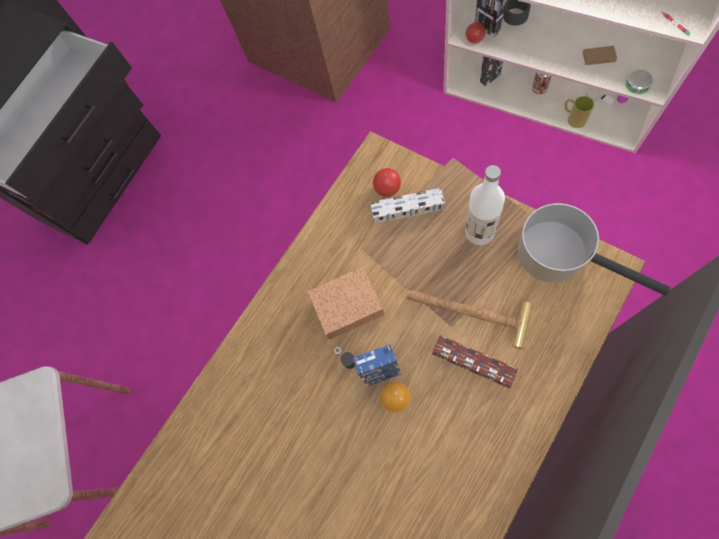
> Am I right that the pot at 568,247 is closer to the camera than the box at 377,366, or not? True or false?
False
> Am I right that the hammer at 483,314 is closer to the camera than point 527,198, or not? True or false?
True
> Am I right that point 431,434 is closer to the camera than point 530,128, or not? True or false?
True
